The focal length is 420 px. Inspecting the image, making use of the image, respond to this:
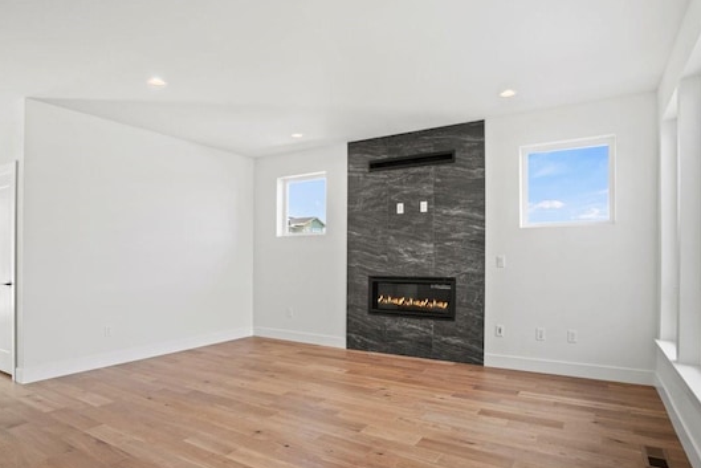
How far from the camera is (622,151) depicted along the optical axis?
164 inches

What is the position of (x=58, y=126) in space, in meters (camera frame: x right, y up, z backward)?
(-3.05, 1.12, -4.38)

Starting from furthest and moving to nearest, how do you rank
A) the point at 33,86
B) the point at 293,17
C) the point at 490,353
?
the point at 490,353 > the point at 33,86 > the point at 293,17

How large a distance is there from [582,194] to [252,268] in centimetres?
469

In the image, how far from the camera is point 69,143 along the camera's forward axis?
4463mm

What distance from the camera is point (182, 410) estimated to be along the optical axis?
3.28m

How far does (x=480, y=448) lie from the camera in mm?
2616

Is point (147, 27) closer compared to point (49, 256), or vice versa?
point (147, 27)

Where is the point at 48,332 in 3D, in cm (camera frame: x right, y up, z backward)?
(-307, -100, -419)

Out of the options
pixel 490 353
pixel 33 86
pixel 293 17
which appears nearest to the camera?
pixel 293 17

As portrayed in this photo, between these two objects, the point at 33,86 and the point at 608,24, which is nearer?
the point at 608,24

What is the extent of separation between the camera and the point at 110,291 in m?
4.77

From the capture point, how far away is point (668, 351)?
336 cm

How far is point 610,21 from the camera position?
2852 mm

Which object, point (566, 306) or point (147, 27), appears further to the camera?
point (566, 306)

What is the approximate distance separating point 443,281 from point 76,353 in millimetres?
4150

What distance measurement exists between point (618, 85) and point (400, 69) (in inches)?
80.8

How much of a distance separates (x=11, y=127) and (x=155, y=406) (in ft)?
10.8

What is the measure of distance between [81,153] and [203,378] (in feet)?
9.10

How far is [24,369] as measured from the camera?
156 inches

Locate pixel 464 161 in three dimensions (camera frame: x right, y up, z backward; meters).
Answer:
(1.33, 0.85, -4.97)

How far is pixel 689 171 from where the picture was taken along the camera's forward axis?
3.05 metres

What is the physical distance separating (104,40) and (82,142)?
197cm
